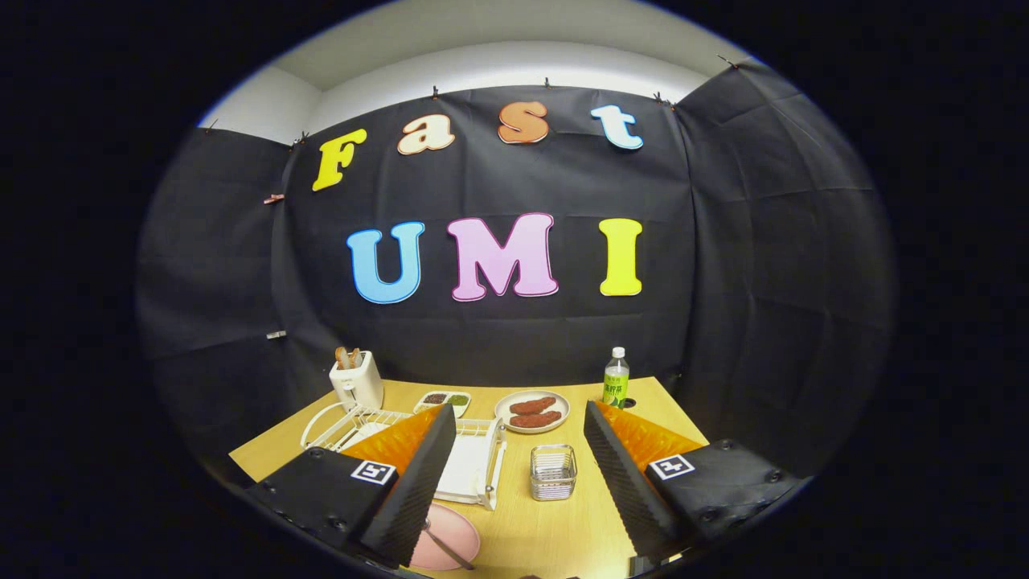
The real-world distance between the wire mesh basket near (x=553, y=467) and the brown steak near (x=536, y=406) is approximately 11 inches.
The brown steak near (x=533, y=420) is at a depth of 24 inches.
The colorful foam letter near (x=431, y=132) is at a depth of 31 inches.
